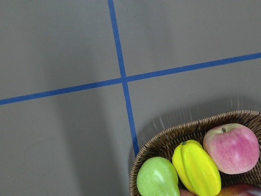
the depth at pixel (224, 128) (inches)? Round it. 13 in
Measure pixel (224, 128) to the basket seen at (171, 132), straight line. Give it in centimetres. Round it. 9 cm
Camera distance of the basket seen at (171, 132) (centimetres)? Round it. 35 cm
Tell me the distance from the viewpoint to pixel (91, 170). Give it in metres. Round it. 0.38 m
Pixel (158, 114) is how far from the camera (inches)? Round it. 15 in
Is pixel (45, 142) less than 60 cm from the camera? Yes
